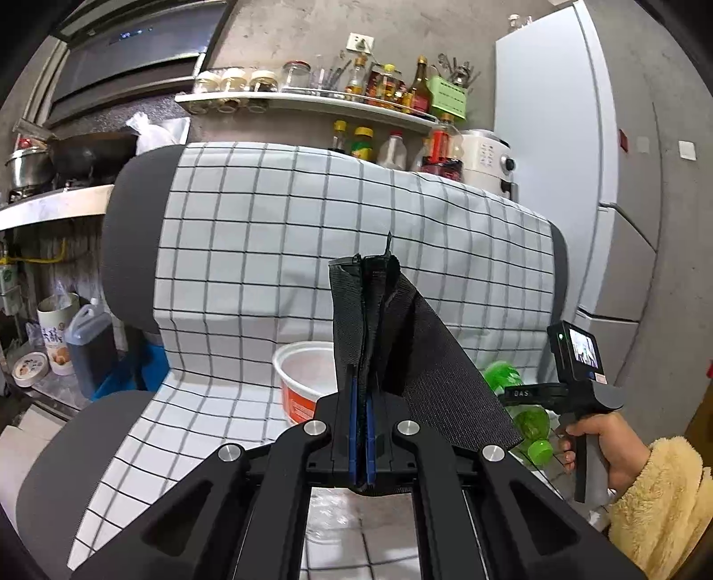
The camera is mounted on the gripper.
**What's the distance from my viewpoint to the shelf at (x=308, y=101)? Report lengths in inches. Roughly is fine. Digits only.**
24

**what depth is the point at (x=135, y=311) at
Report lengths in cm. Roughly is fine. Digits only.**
28

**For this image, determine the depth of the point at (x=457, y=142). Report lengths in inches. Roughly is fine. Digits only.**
24

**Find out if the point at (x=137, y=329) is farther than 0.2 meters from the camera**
yes

